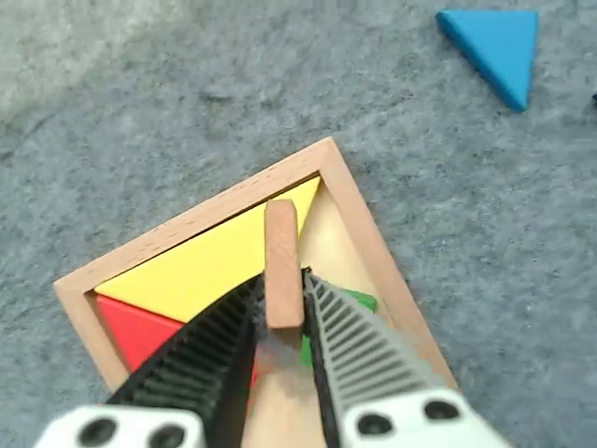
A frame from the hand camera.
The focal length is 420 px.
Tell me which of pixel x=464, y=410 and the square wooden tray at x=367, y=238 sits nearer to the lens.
pixel x=464, y=410
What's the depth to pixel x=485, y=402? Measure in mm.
Estimated at 170 mm.
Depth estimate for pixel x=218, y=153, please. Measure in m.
I'd say 0.166 m.
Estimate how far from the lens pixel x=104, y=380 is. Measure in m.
About 0.174 m from the camera.
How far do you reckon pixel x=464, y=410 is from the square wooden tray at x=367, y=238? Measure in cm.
The distance is about 8.7 cm.
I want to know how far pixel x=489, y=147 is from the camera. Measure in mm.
Roughly 162 mm.
